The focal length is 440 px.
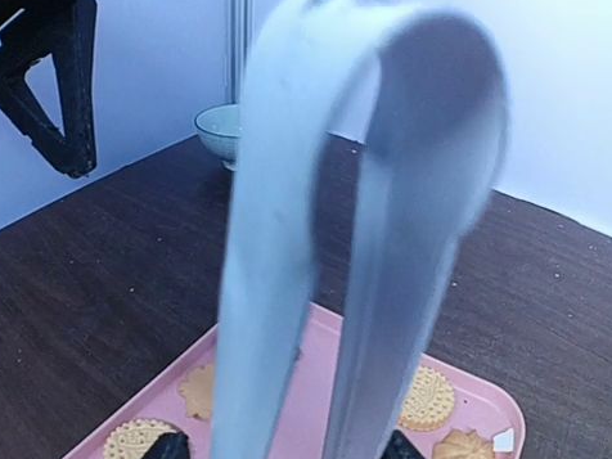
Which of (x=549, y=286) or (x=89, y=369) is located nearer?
(x=89, y=369)

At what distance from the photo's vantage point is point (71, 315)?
302 mm

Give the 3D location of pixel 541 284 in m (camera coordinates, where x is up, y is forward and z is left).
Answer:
(-0.054, 0.379, -0.229)

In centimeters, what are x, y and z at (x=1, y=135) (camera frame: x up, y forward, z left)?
(10.4, 39.4, 33.6)

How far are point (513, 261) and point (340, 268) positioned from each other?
0.594 ft

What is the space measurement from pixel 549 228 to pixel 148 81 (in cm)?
55.0

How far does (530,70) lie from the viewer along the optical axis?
461 millimetres

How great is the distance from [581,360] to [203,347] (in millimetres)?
299

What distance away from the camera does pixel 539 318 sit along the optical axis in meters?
0.34

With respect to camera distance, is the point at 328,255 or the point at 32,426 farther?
the point at 328,255

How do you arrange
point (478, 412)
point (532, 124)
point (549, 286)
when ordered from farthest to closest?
point (532, 124) → point (549, 286) → point (478, 412)

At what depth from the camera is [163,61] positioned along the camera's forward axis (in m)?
0.56

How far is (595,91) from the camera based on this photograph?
424 mm

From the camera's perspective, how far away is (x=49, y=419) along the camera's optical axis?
0.23 metres

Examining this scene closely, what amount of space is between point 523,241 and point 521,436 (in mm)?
256

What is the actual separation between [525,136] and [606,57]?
0.487 feet

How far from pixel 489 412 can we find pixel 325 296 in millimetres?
157

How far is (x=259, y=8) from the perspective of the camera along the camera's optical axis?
627 millimetres

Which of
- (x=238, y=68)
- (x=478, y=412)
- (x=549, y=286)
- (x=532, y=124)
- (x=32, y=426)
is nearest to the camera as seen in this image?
(x=32, y=426)

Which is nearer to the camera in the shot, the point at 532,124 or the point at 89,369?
the point at 89,369

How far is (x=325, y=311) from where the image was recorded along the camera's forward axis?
319 mm

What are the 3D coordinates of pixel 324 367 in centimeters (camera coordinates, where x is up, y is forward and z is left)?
(-9.3, 28.7, -1.3)

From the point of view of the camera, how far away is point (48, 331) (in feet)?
0.94
